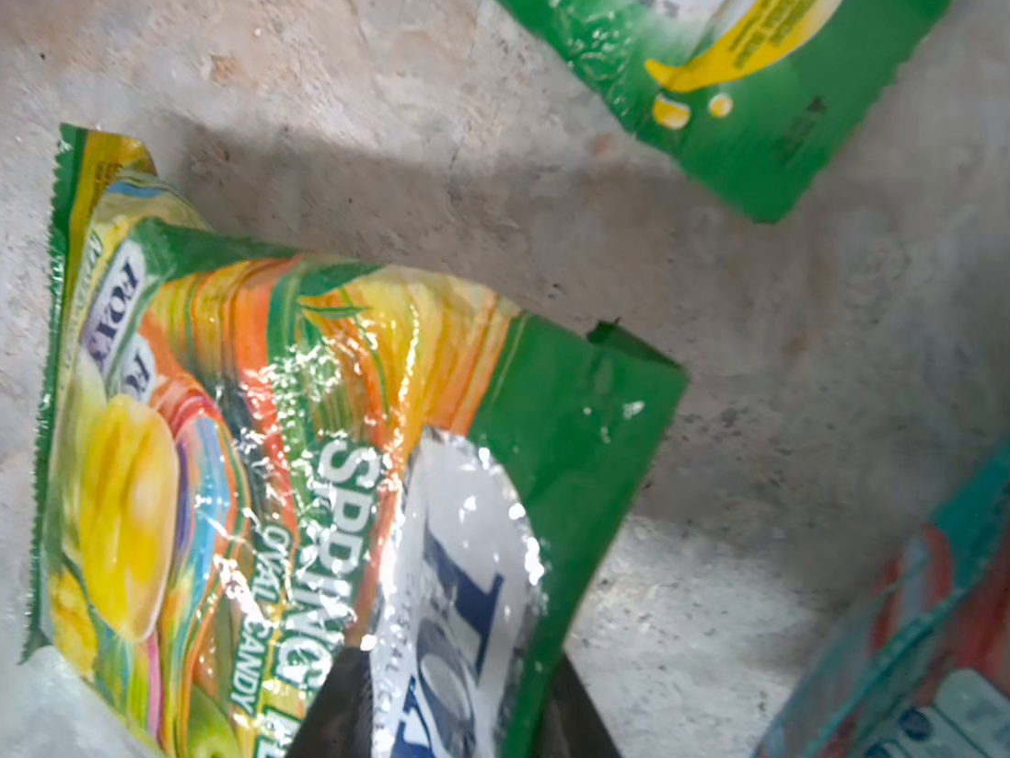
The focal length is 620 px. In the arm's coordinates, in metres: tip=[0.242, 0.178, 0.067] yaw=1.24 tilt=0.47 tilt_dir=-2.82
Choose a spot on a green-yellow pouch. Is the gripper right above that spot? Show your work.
Green-yellow pouch: pixel (263, 480)
Going straight down, the gripper lands at: (508, 533)
Gap right in the picture ~ -0.037 m
Gap up in the picture ~ 0.023 m
Picture right, in the arm's axes = (cos(yaw), sin(yaw)) = (cos(1.24), sin(1.24)) = (0.325, 0.946)
Picture up, in the arm's axes = (-sin(yaw), cos(yaw)) = (-0.946, 0.325)
Move = gap right * picture right + gap up * picture up = -0.037 * (0.325, 0.946) + 0.023 * (-0.946, 0.325) = (-0.034, -0.028) m
Goal = tip + move = (0.242, 0.178) + (-0.034, -0.028) = (0.208, 0.150) m
Length of the move = sqrt((-0.034)**2 + (-0.028)**2) = 0.044 m
Lined up (within 0.02 m)? 0.044 >= 0.02, so no
